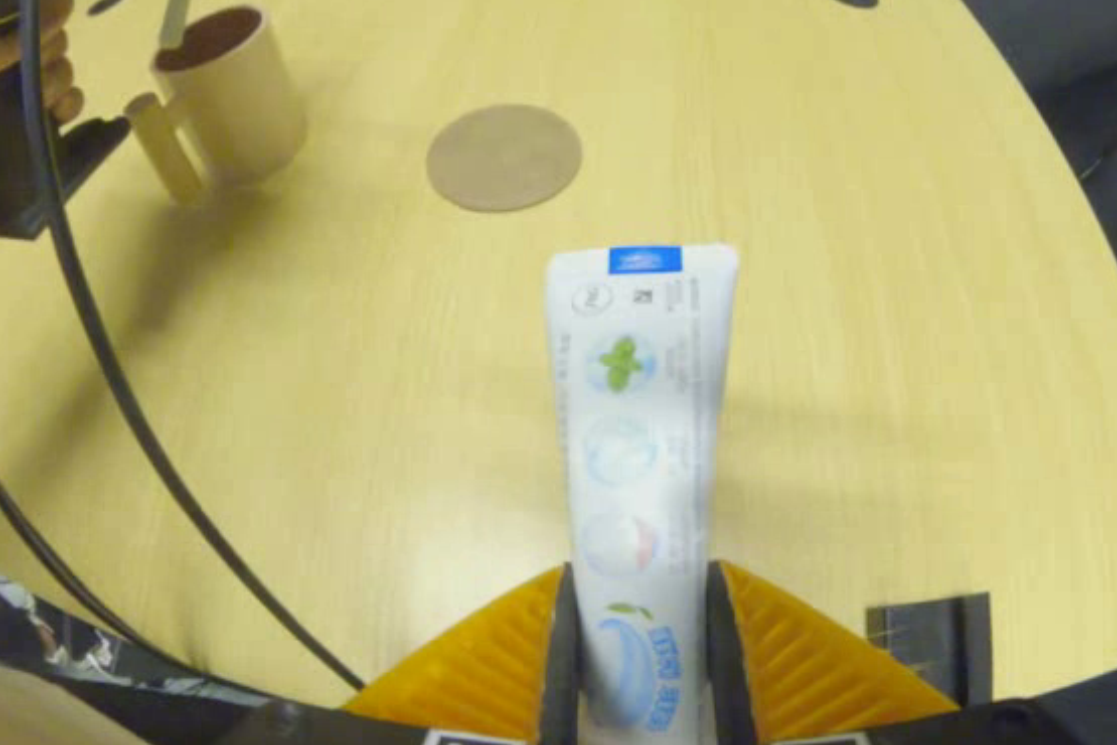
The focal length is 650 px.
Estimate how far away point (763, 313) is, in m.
0.331
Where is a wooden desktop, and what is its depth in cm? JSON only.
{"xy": [331, 351], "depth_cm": 29.2}
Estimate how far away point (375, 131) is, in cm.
37.9
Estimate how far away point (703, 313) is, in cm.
12.5
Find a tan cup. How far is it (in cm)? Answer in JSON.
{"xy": [230, 89], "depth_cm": 27.9}
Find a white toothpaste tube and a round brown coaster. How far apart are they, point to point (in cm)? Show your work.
White toothpaste tube: pixel (636, 452), depth ≈ 12.0 cm
Round brown coaster: pixel (504, 156), depth ≈ 37.4 cm
Offset across the image ≈ 15.4 cm
Depth offset = 37.4 - 12.0 = 25.4 cm
Distance = √(offset across the image² + depth offset²) = √(15.4² + 25.4²) = 29.7 cm
